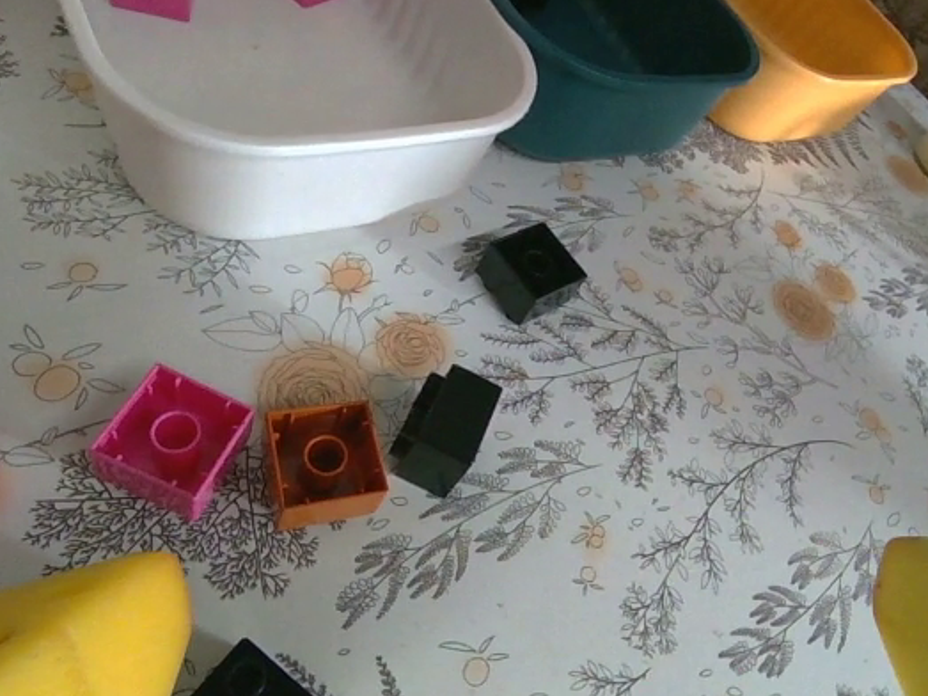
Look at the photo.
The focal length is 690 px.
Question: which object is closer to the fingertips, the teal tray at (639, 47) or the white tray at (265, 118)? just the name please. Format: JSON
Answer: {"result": "white tray"}

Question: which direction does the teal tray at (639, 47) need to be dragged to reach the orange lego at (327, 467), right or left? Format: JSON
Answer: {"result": "left"}

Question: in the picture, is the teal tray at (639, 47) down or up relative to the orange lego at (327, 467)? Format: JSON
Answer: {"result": "up"}

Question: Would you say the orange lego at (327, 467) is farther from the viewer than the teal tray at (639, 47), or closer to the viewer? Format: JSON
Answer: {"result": "closer"}

